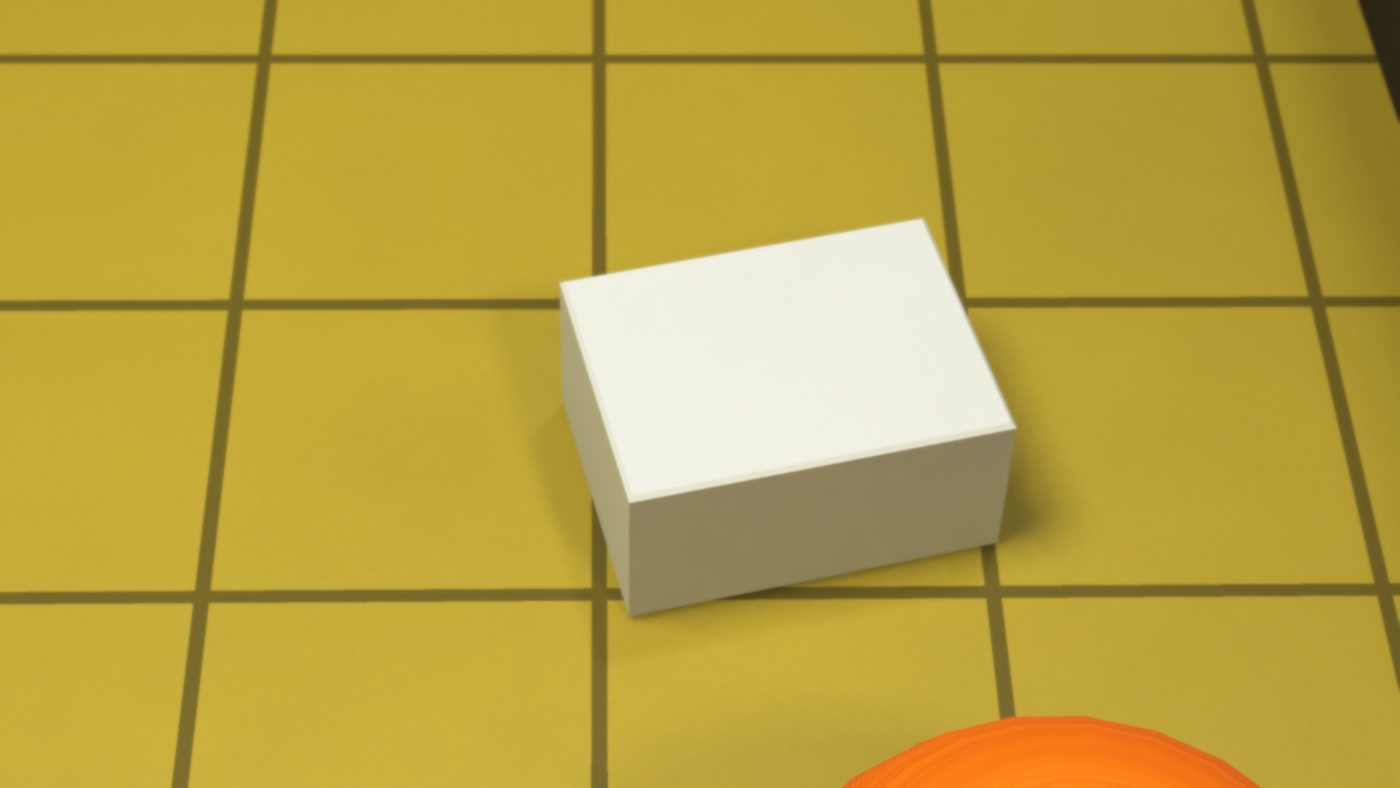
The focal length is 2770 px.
Operator: Between the block at (x=782, y=415) and the point at (x=600, y=199), what's the distance (mm)? Answer in JSON.
Robot: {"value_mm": 67}
Operator: How far off is the block at (x=782, y=415) from whoever took this picture (mm)? Answer in JSON.
Robot: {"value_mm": 329}
Operator: The point at (x=1358, y=274) vs the point at (x=1375, y=737): is the first one farther from the camera? Answer in JSON.
Robot: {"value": true}
Operator: Could you estimate how far the point at (x=705, y=540) is from the camera (mm)? Answer in JSON.
Robot: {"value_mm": 330}
Operator: closer one? the point at (x=1052, y=762) / the point at (x=857, y=309)
Answer in JSON.
Robot: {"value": "point at (x=1052, y=762)"}
Operator: Now determine: the point at (x=957, y=780) or the point at (x=600, y=199), which is farther from the camera? Answer in JSON.
Robot: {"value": "point at (x=600, y=199)"}
